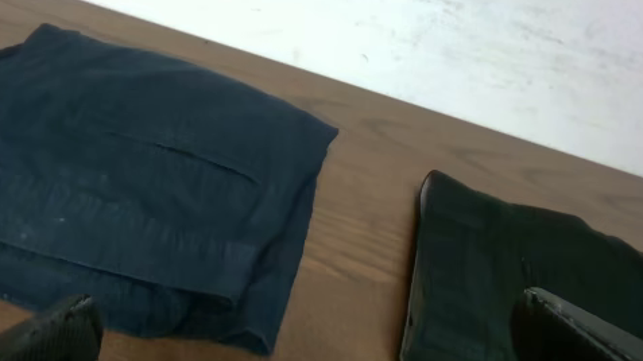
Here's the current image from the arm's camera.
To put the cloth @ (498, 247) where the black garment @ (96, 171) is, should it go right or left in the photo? Left
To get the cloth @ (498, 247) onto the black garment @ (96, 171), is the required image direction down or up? Up
